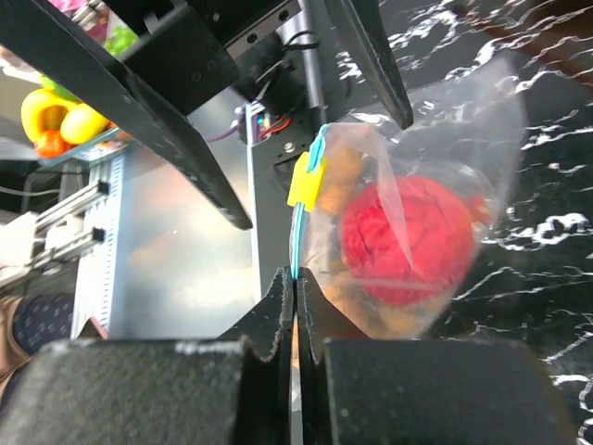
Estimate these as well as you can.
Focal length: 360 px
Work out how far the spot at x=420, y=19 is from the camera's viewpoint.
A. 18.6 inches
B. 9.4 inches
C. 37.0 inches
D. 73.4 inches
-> A. 18.6 inches
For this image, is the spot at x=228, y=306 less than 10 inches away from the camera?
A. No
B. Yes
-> A. No
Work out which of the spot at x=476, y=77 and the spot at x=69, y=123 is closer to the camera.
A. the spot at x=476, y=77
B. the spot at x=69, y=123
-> A. the spot at x=476, y=77
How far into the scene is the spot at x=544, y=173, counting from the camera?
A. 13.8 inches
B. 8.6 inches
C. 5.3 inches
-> A. 13.8 inches
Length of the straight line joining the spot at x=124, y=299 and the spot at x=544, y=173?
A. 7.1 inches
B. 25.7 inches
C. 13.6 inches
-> B. 25.7 inches
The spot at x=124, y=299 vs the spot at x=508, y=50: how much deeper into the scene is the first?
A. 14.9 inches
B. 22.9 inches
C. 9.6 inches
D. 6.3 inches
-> C. 9.6 inches
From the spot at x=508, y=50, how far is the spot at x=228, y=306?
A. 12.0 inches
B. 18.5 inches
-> B. 18.5 inches
